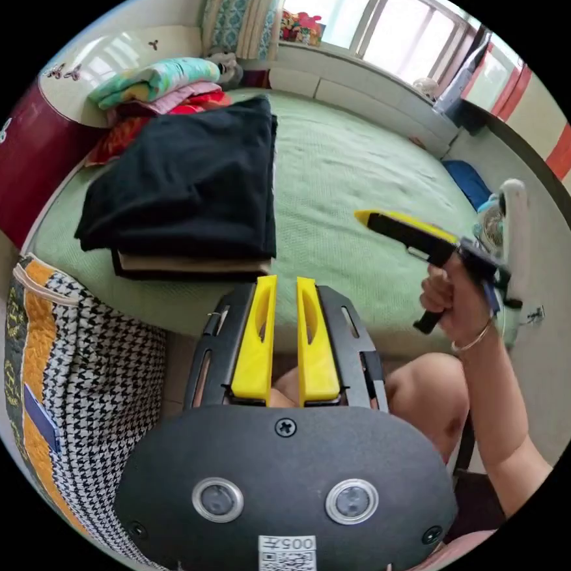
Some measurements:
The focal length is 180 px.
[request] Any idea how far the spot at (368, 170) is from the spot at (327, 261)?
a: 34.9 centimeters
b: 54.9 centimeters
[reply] b
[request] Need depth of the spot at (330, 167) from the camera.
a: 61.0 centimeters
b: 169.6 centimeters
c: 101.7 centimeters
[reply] a
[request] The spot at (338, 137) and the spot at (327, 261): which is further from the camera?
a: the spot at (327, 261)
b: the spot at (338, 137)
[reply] b
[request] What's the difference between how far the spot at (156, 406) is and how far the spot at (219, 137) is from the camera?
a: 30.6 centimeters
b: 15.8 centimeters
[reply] a
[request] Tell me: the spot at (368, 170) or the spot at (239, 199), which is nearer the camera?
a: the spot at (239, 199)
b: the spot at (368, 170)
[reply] a
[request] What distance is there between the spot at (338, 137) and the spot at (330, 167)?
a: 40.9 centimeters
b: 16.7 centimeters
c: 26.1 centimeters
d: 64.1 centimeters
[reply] a
